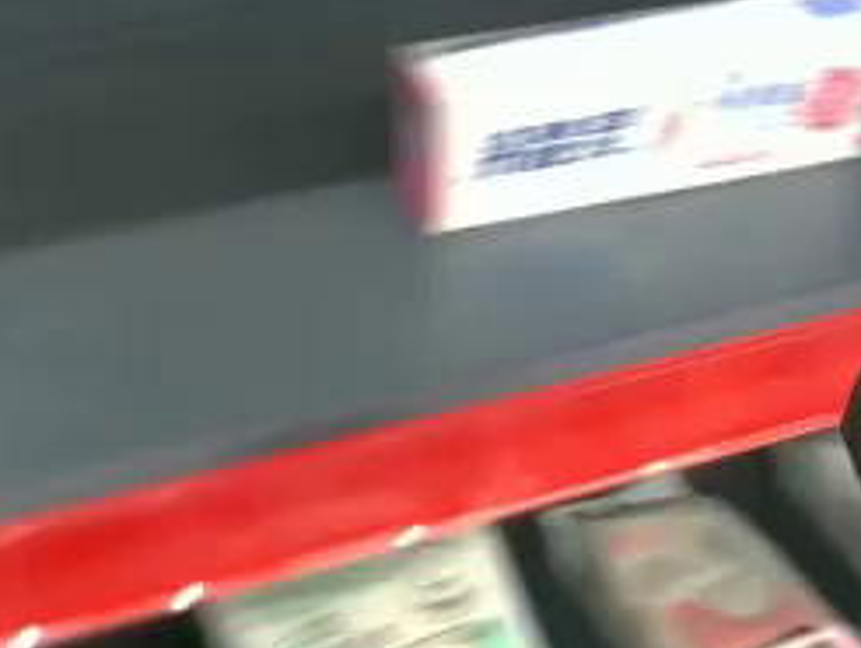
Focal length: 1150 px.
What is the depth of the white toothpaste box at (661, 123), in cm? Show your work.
Physical size ≈ 6.5 cm
Edge pixels: (645, 10), (671, 187)
Apparent size = √((671 − 645)² + (187 − 10)²) = 179 px
Distance from the camera = focal length × physical size ÷ apparent size = 1150 × 6.5 ÷ 179 = 41.8 cm
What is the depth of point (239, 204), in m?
0.461
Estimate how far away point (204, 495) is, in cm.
34.7
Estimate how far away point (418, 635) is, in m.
0.690
